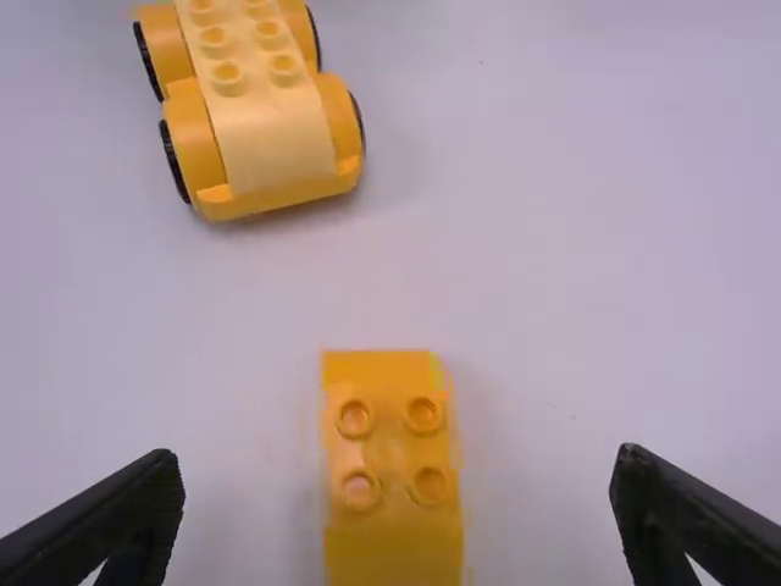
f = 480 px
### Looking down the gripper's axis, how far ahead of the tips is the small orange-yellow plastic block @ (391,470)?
roughly 0.2 inches

